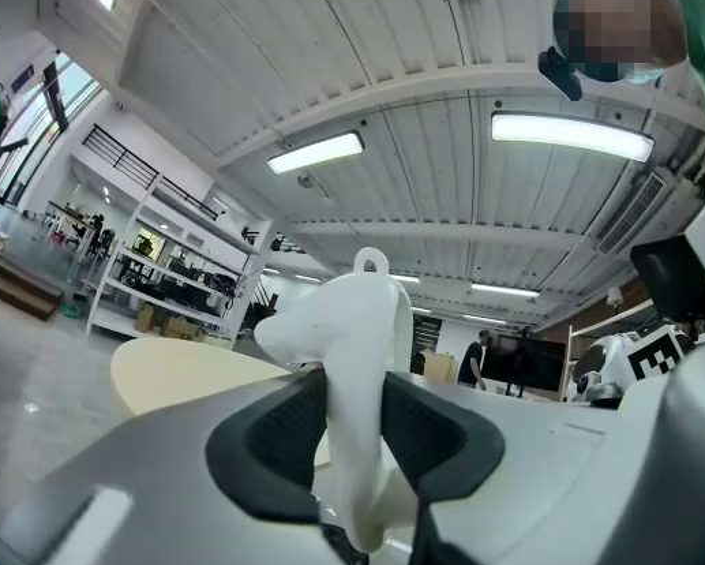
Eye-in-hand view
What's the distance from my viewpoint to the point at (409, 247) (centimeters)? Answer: 366.5cm
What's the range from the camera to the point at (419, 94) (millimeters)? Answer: 1052mm
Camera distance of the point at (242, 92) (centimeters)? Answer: 142.9cm
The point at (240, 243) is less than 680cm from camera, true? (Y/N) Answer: Y
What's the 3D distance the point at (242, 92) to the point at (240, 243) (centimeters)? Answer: 210.4cm
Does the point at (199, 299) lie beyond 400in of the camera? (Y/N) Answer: N
